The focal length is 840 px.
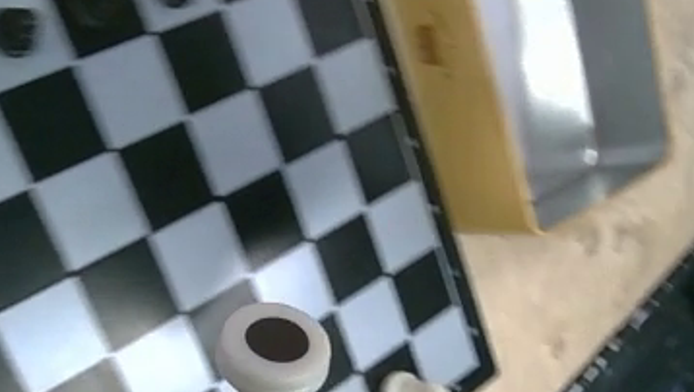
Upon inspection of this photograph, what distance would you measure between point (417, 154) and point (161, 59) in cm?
12.6

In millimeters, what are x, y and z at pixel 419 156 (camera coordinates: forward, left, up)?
(379, -32, 17)

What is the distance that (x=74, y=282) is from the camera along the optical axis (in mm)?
281

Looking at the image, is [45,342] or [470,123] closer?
[45,342]

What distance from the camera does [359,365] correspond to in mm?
356

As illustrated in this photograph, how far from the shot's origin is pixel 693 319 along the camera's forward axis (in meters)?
0.529

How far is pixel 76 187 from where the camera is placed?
0.283 metres

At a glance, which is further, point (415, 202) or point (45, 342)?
point (415, 202)

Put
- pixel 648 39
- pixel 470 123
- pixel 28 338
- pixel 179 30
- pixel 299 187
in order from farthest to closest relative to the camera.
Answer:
pixel 648 39
pixel 470 123
pixel 299 187
pixel 179 30
pixel 28 338

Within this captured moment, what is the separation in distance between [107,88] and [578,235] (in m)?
0.284

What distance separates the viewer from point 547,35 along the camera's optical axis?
0.448 meters

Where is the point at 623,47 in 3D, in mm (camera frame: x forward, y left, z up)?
(442, -139, 73)

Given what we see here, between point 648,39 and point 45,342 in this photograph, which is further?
point 648,39

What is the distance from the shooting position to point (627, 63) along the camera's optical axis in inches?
17.45

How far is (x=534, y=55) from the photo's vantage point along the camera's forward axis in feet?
1.450

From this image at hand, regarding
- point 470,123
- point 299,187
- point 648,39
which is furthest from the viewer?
point 648,39

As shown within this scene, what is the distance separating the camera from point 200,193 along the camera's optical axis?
31.1 centimetres

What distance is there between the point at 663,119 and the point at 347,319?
0.660ft

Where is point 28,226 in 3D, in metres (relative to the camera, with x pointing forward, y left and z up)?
(0.272, 0.106, -0.010)

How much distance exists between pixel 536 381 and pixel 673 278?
13.2 centimetres

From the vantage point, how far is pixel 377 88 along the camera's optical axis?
36.5cm

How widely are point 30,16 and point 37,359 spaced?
11.2cm

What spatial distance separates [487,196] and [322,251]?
3.42 inches
